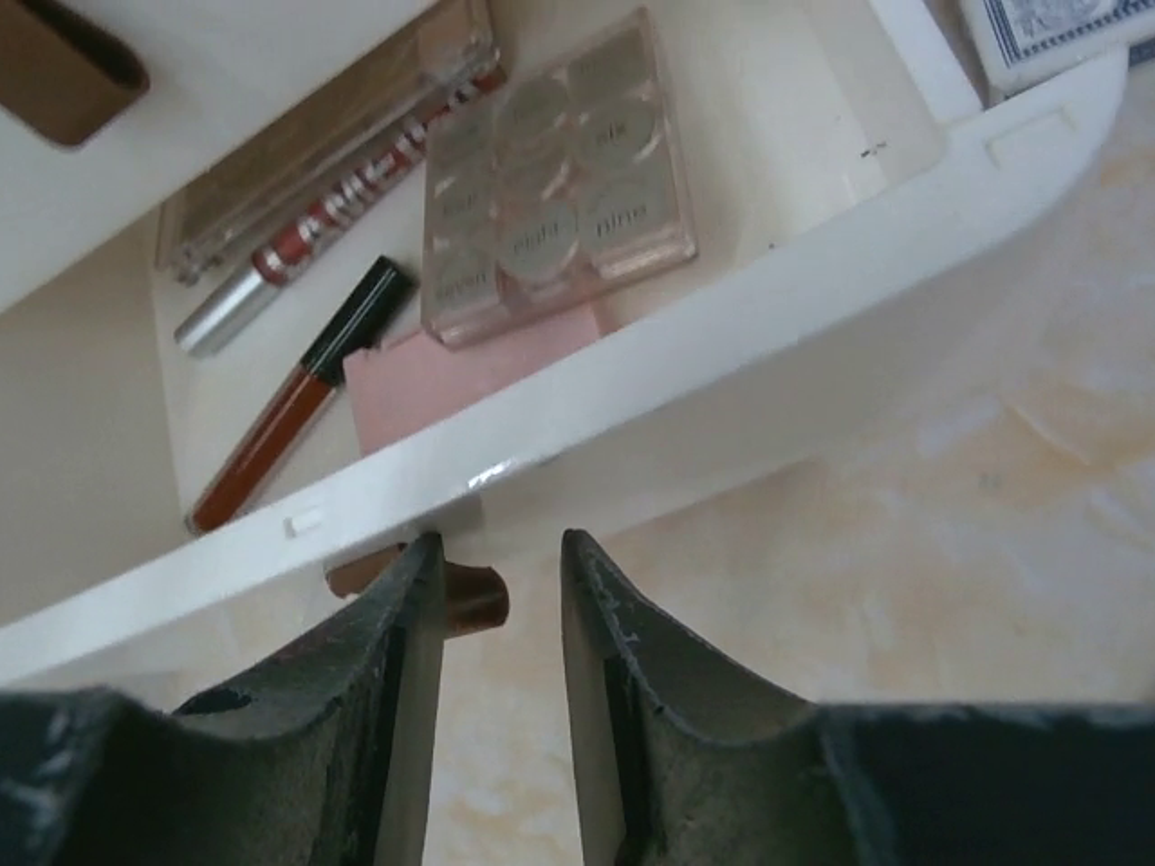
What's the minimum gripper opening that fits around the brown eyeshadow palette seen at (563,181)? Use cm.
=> 6.5cm
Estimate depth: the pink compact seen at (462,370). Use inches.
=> 7.6in
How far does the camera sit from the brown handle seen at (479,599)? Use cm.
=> 16.4cm
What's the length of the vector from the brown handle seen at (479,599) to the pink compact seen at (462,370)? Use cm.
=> 5.9cm
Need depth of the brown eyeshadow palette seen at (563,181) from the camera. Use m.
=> 0.177m
